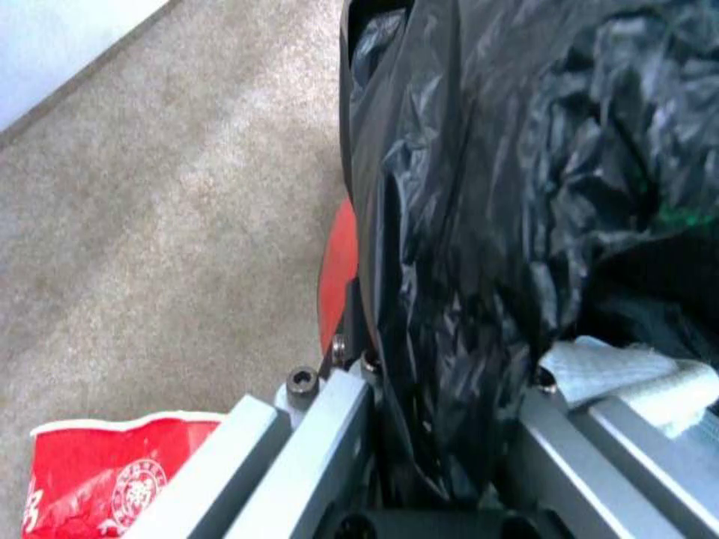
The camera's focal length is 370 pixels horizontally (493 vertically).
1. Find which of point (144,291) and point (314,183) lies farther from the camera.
point (314,183)
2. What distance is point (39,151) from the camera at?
38.3 cm
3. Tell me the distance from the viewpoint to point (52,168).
38.3 cm
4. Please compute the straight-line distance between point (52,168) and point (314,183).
28.4 cm
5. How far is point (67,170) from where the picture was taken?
38.8 cm
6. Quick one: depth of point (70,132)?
40.2 cm
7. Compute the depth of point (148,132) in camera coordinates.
43.6 cm
